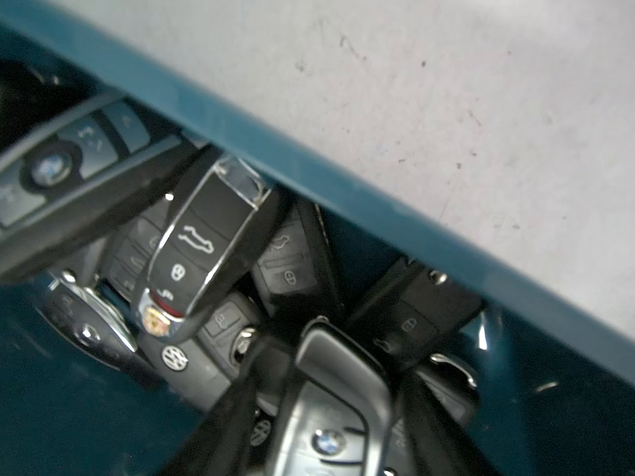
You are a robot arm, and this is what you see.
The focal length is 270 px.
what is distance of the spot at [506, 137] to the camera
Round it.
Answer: ~3 inches
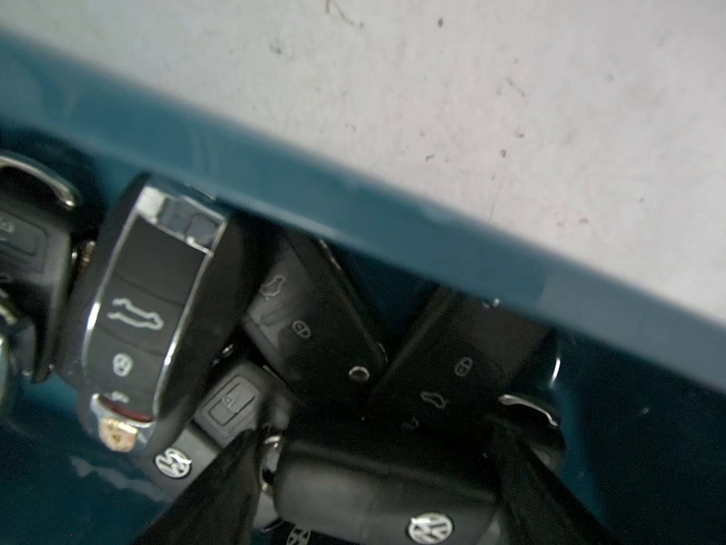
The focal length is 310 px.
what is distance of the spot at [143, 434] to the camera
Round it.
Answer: ~3 inches
